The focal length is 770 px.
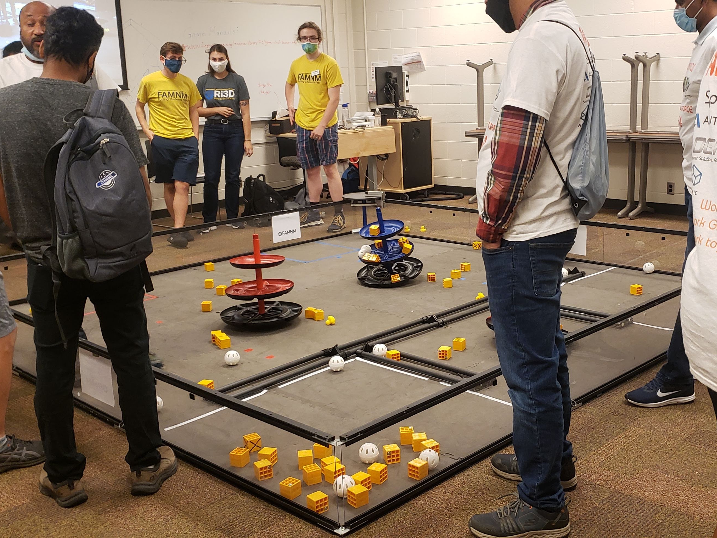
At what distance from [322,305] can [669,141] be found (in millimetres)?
3272

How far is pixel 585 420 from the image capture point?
2.61 metres

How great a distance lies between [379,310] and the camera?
3.88m

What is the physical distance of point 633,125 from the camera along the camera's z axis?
6169 mm

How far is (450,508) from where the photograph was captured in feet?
6.95

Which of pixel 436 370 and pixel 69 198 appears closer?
pixel 69 198

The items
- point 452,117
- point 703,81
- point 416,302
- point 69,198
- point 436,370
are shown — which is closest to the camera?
point 703,81

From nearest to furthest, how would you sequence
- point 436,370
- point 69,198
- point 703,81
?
point 703,81 < point 69,198 < point 436,370

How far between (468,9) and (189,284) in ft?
14.3

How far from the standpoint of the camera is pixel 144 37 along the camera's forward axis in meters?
6.80

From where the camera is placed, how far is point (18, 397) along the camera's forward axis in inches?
123

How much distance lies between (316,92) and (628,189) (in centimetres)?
268

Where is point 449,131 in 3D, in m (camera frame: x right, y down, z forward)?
(0.94, -1.42, 7.87)

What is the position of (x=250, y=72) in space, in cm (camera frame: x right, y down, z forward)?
(-104, -189, 750)

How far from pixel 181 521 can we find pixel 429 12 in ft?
21.6

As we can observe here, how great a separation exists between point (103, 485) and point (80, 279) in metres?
0.71

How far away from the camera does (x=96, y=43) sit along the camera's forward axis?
2052 mm

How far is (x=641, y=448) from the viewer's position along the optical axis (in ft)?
7.84

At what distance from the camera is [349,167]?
7.63 metres

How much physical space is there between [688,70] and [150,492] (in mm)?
2025

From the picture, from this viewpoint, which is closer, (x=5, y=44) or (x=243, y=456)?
(x=243, y=456)

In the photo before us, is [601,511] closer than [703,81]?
No

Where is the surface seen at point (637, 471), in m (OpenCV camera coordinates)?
(0.83, 0.60, 2.25)
